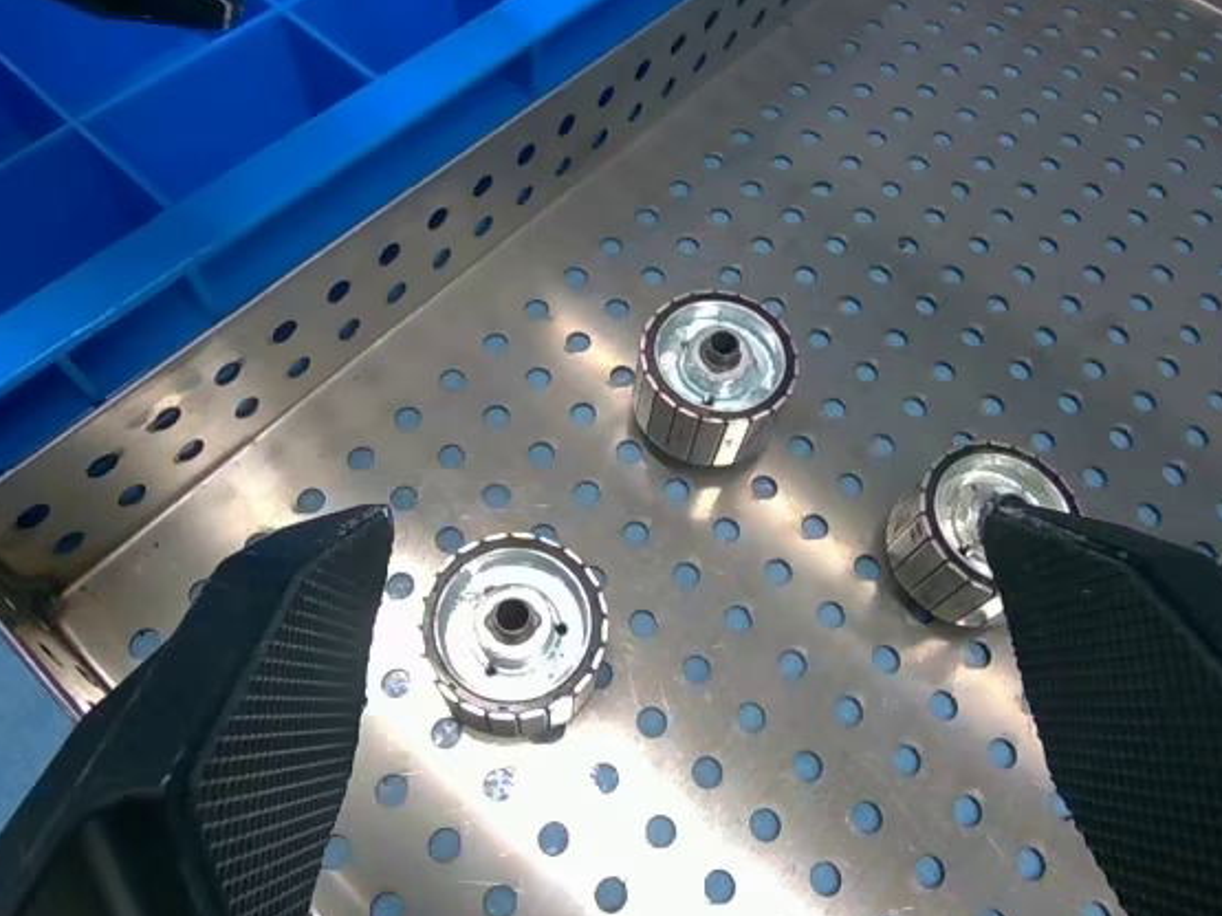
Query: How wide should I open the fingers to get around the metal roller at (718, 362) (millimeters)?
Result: 37 mm
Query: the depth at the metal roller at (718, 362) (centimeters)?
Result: 21 cm
